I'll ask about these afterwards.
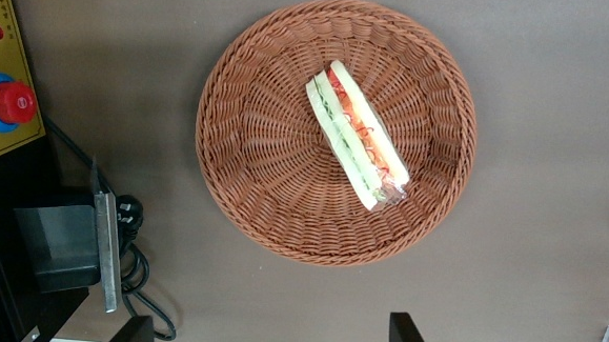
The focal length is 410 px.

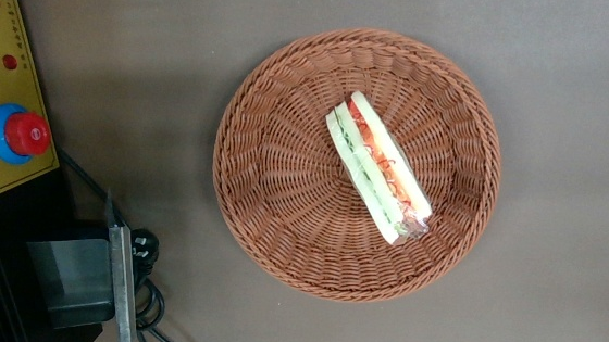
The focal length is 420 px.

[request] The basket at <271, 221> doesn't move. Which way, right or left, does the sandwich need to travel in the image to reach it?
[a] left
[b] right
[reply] a
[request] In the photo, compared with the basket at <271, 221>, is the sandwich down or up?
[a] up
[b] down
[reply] a
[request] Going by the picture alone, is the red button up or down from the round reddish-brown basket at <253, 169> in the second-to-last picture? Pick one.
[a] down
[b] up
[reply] b
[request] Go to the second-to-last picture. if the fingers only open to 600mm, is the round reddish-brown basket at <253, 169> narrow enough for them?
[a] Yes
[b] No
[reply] a
